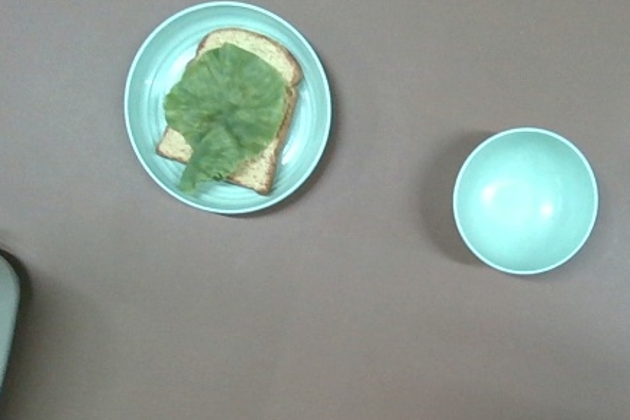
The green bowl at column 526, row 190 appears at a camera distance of 56 centimetres.
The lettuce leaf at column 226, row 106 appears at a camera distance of 53 centimetres.
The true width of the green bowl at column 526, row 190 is 13 centimetres.
